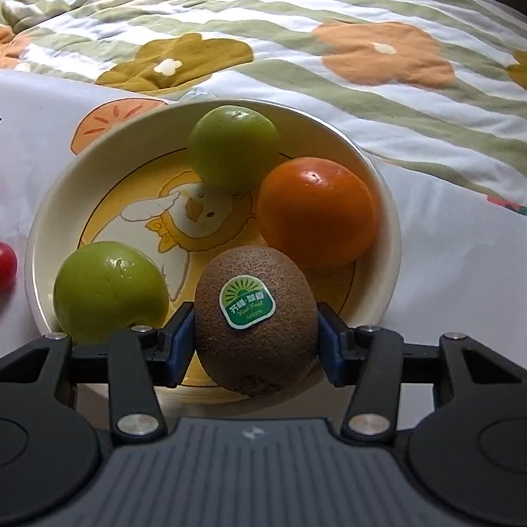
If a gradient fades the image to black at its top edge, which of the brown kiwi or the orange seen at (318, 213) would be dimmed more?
The orange
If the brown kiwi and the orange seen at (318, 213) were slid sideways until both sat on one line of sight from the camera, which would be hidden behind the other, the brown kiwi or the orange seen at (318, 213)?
The orange
